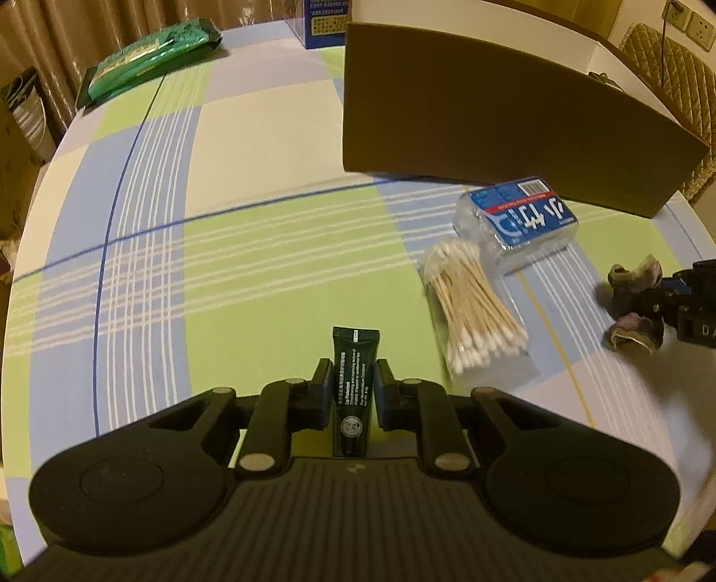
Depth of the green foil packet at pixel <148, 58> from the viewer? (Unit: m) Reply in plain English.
The camera is separated from the green foil packet at pixel <148, 58> by 0.301 meters.
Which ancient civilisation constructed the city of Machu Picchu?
Machu Picchu was constructed by the Inca civilisation.
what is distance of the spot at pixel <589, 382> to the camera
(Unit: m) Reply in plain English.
In camera coordinates, the spot at pixel <589, 382> has a depth of 0.168 meters.
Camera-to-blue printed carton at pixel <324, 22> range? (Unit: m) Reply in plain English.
The blue printed carton at pixel <324, 22> appears at a camera distance of 0.332 meters.
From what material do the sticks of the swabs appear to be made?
The sticks of the swabs appear to be made of wood.
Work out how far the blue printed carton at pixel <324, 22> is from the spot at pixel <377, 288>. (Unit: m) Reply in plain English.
The actual distance between the blue printed carton at pixel <324, 22> and the spot at pixel <377, 288> is close to 0.371 meters.
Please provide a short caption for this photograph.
A robotic gripper is positioned around a small dark tube on a checked tabletop.
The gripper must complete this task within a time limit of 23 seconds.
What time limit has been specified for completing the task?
The specified time limit is 23 seconds.
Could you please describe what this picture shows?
The picture shows a black gripper at a small dark tube on a pastel checked tablecloth, with a bag of cotton swabs, a blue-labelled package, a large brown box and a green packet nearby.
